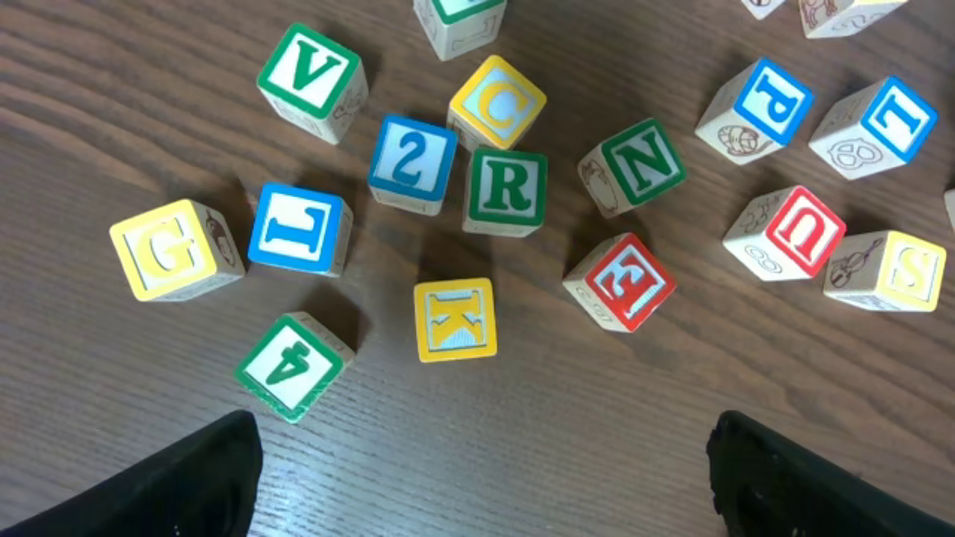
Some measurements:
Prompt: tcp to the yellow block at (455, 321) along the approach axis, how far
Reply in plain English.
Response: The approach-axis offset between the TCP and the yellow block at (455, 321) is 87 millimetres.

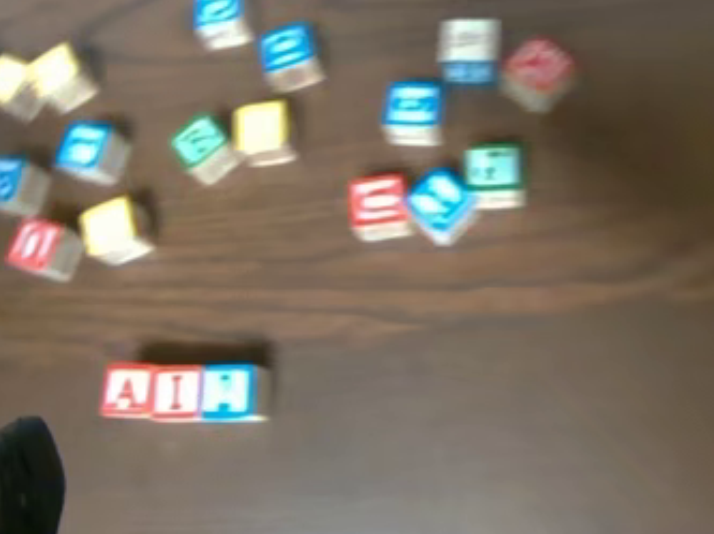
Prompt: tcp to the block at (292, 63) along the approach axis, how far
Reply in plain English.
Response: The approach-axis offset between the TCP and the block at (292, 63) is 384 millimetres.

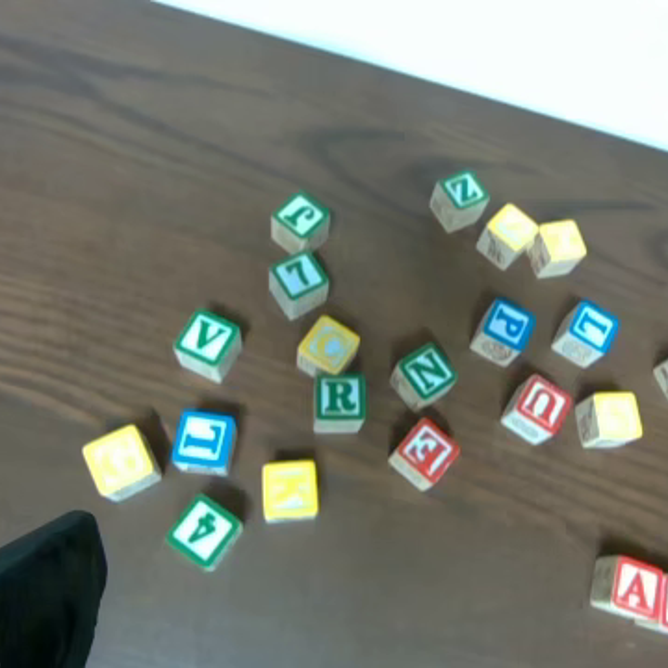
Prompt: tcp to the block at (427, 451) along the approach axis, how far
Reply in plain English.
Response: The approach-axis offset between the TCP and the block at (427, 451) is 225 millimetres.

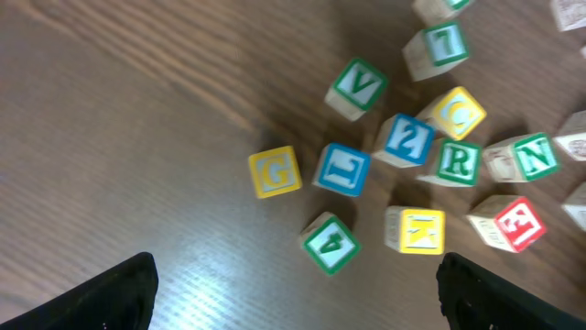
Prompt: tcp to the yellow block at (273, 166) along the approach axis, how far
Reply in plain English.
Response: The approach-axis offset between the TCP and the yellow block at (273, 166) is 109 millimetres.

